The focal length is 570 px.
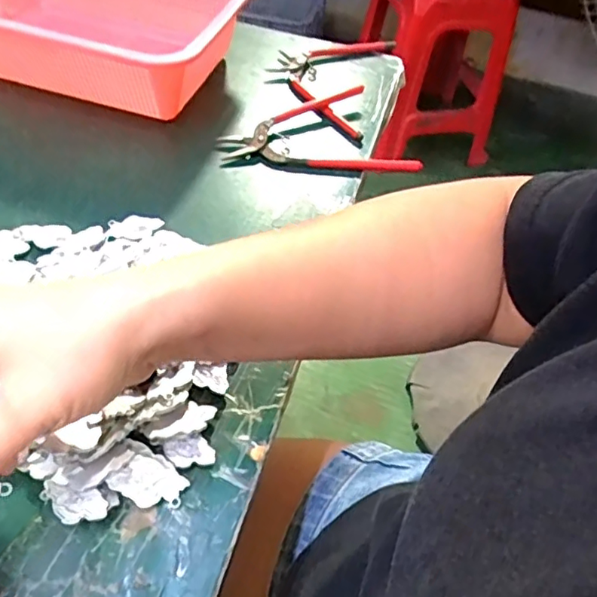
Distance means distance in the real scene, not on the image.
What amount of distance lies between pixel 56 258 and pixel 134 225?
2.29 inches

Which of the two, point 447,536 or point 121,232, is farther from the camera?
point 121,232

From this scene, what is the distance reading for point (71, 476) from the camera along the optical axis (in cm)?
28.0

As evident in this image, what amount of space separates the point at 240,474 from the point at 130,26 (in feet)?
1.622

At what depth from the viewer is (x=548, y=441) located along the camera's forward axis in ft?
0.610

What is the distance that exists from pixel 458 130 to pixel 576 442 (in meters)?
1.490

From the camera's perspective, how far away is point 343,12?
2.004 meters

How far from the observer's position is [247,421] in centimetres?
31.9

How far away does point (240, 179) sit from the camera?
1.473 feet

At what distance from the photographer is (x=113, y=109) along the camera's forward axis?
48.6 centimetres

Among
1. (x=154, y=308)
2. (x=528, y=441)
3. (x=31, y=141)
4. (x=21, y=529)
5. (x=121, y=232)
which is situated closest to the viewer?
(x=528, y=441)

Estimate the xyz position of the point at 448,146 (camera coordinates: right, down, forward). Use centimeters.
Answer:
(40.9, -41.5, 154.6)

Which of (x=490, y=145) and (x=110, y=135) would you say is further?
(x=490, y=145)

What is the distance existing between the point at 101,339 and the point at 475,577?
0.506 feet

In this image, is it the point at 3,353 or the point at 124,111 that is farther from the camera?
the point at 124,111

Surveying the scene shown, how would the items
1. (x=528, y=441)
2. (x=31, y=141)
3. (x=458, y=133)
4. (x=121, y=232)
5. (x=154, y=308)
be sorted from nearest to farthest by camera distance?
(x=528, y=441) < (x=154, y=308) < (x=121, y=232) < (x=31, y=141) < (x=458, y=133)

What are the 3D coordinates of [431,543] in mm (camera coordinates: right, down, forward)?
(47, 87, 201)

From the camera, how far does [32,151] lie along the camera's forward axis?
1.472 feet

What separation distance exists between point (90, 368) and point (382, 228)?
0.148 m

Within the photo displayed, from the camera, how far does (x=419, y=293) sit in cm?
27.8

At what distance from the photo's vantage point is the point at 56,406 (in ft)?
0.700

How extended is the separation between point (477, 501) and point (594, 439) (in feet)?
0.142

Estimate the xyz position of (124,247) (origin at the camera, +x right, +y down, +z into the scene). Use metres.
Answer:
(-0.118, -0.035, 0.384)
